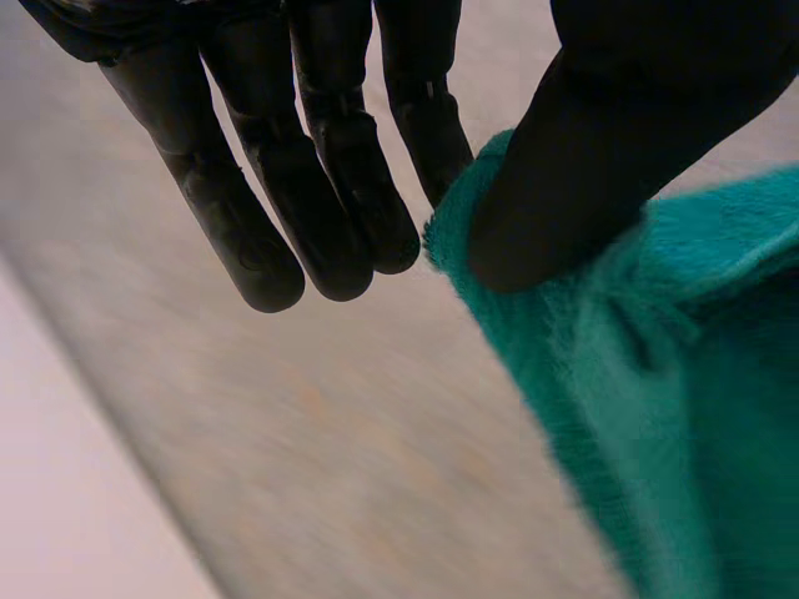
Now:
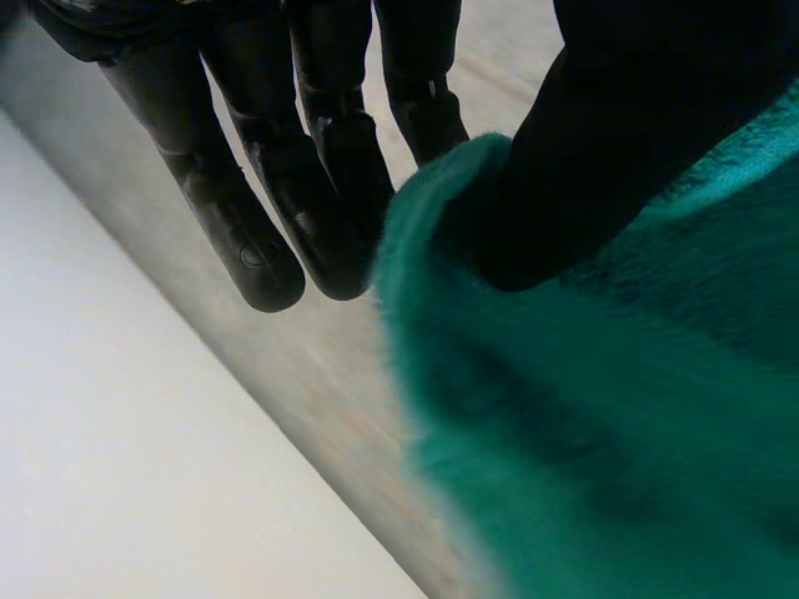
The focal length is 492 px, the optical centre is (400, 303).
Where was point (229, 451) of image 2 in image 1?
[57, 471]
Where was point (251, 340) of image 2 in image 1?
[110, 348]
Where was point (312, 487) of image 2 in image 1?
[150, 519]
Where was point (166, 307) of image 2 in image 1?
[18, 299]
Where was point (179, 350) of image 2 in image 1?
[21, 349]
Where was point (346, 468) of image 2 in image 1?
[191, 501]
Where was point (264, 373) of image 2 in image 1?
[118, 387]
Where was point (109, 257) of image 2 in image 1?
out of view
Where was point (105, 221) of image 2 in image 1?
out of view
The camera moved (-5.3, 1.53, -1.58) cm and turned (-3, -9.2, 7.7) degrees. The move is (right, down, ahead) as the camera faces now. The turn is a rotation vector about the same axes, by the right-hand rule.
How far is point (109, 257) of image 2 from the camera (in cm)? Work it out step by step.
In image 1: out of view, so can't triangulate
Depth ≈ 85.4 cm
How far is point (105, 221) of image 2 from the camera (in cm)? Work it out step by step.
In image 1: out of view, so can't triangulate
Depth ≈ 90.9 cm
